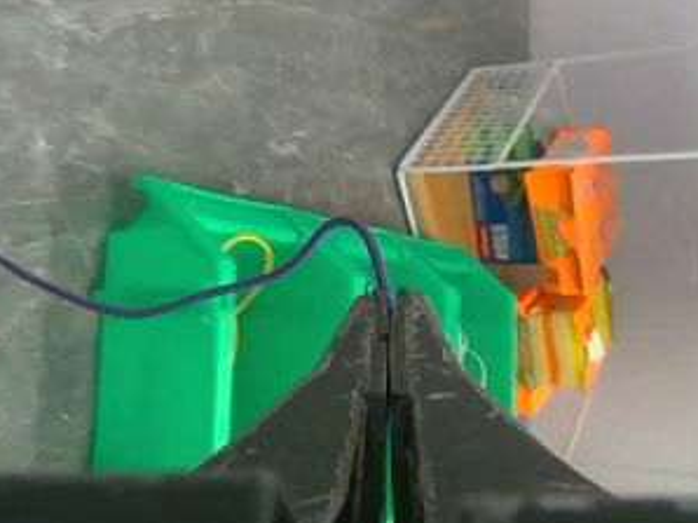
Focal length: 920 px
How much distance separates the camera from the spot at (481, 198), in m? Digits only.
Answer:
0.797
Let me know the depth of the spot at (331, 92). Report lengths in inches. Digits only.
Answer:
24.4
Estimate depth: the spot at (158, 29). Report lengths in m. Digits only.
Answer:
0.469
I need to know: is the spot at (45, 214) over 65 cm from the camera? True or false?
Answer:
false
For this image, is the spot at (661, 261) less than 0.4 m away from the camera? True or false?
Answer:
false
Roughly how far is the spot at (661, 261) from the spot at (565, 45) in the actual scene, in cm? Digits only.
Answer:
26.1
